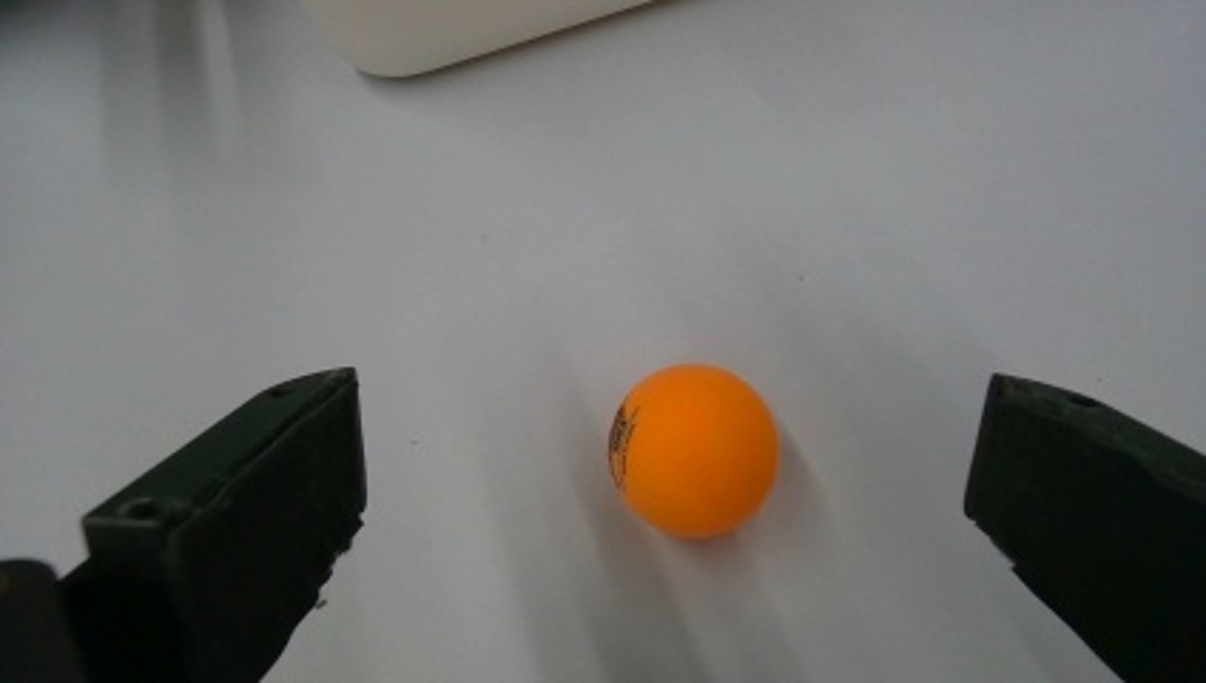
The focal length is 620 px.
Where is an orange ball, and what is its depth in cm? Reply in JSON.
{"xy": [692, 456], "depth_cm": 13.0}
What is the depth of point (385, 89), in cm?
25.5
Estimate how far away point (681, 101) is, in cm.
23.5
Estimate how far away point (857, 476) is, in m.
0.159
